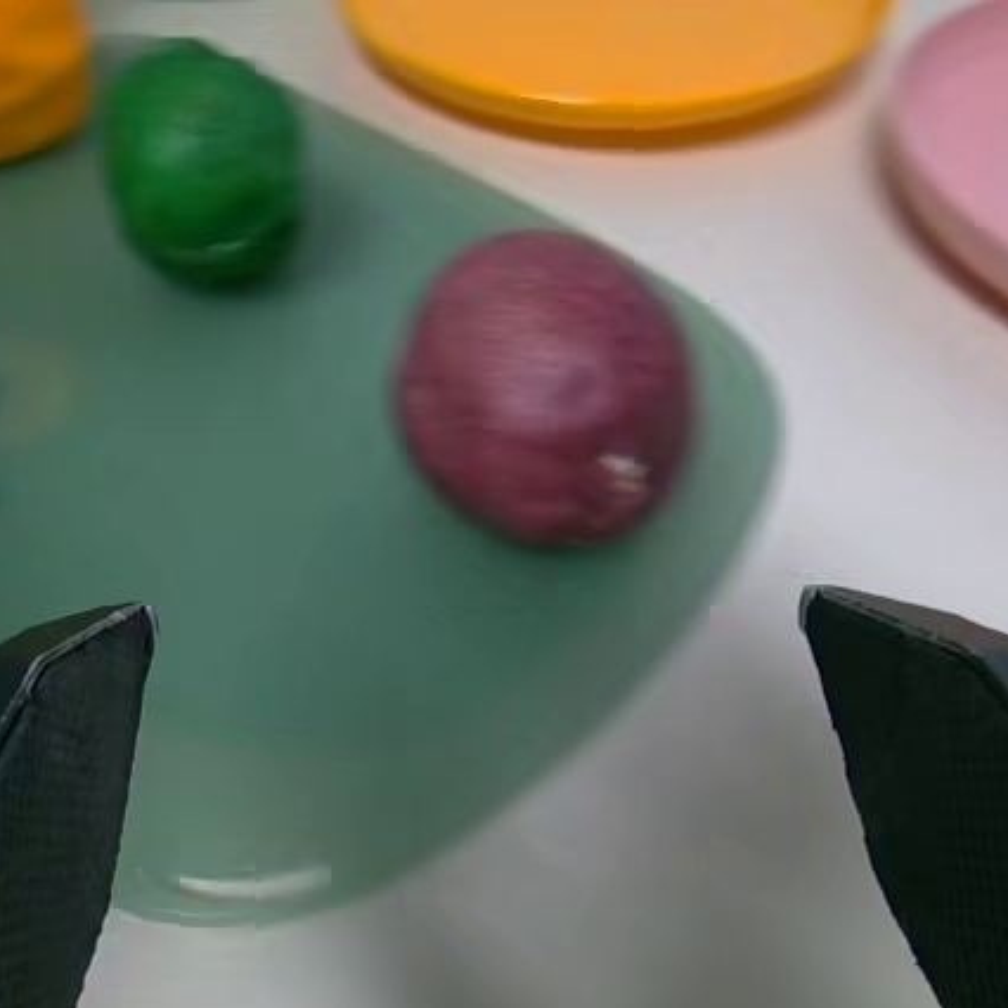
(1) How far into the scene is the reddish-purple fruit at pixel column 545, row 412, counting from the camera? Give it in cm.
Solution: 16.3 centimeters
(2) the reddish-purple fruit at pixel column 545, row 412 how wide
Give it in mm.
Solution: 55 millimeters
